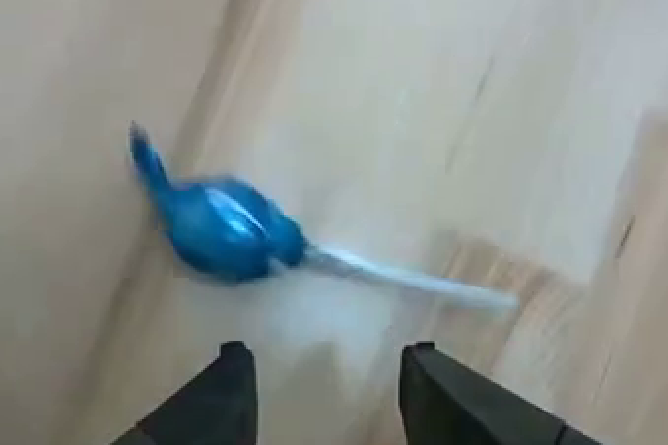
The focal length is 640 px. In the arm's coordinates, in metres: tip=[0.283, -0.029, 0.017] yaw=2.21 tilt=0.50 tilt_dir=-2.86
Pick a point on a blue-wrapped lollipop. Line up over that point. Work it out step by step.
Blue-wrapped lollipop: pixel (223, 225)
Where the gripper would land: (299, 365)
Gap right in the image ≈ -0.018 m
Gap up in the image ≈ 0.027 m
Image right, in the arm's axes = (cos(yaw), sin(yaw)) = (cos(2.21), sin(2.21)) = (-0.597, 0.803)
Image up, in the arm's axes = (-sin(yaw), cos(yaw)) = (-0.803, -0.597)
Move = gap right × image right + gap up × image up = -0.018 × (-0.597, 0.803) + 0.027 × (-0.803, -0.597) = (-0.011, -0.031) m
Goal = tip + move = (0.283, -0.029) + (-0.011, -0.031) = (0.272, -0.060) m
Distance to move = √((-0.011)² + (-0.031)²) = 0.033 m
Lined up already (within 0.02 m)? 0.033 ≥ 0.02, so no
